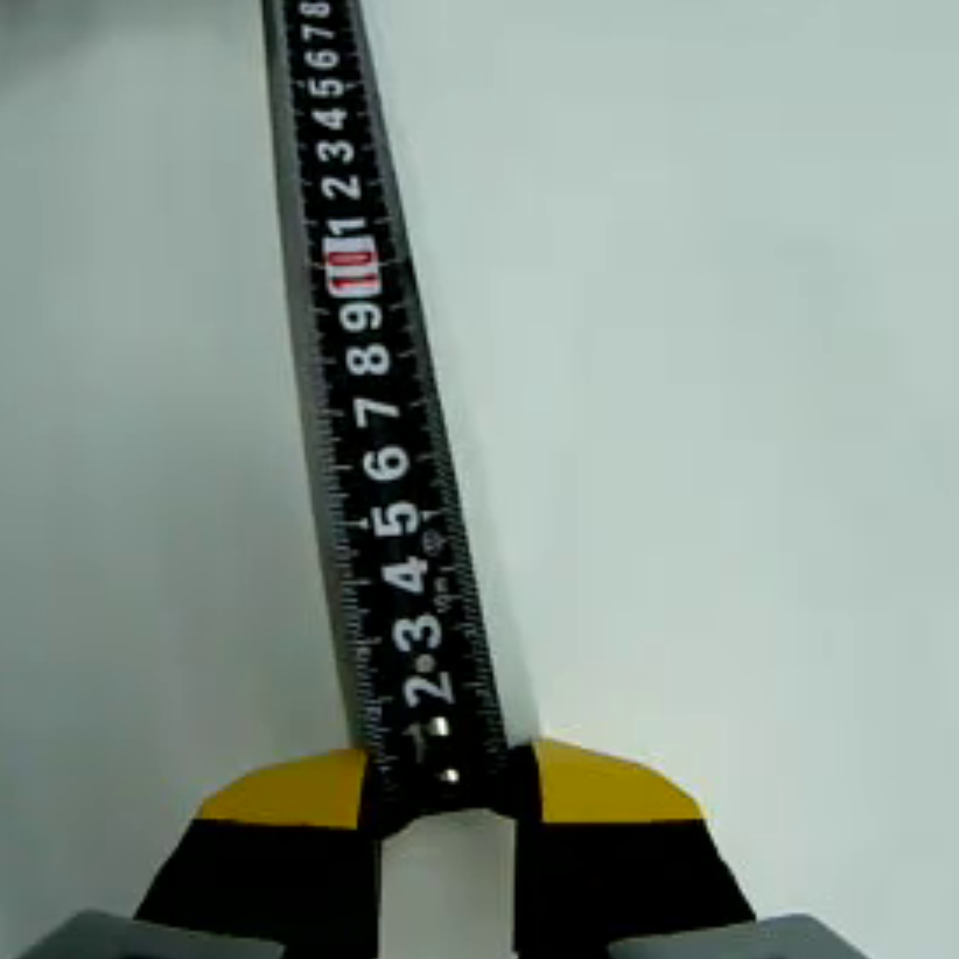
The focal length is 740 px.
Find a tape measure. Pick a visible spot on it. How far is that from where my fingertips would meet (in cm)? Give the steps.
Where the fingertips would meet: pixel (469, 721), depth ~ 12.5 cm
Tape measure: pixel (390, 519), depth ~ 11.7 cm
Forward = object depth - fingertip depth = 11.7 - 12.5 = -0.8 cm
Right of the fingertips ~ -1.3 cm
Down from the fingertips ~ -4.0 cm
Straight-line distance = sqrt(forward**2 + right**2 + down**2) = sqrt((-0.8)**2 + (-1.3)**2 + (-4.0)**2) = 4.3 cm
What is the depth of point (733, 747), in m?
0.123
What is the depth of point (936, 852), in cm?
11.2
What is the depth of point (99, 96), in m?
0.174
